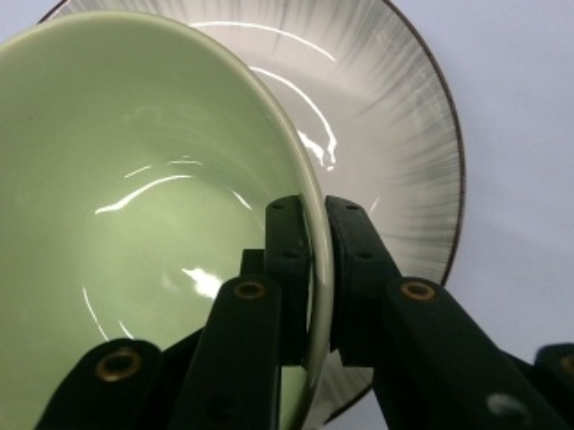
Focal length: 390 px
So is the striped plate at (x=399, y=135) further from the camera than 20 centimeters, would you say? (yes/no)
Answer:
no
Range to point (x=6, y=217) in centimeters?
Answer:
15.1 centimeters
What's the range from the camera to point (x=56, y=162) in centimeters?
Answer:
15.7 centimeters
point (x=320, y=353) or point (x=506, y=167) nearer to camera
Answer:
point (x=320, y=353)
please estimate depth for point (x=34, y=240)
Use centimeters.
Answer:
16.2 centimeters
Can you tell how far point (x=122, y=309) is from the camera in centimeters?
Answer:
17.1 centimeters
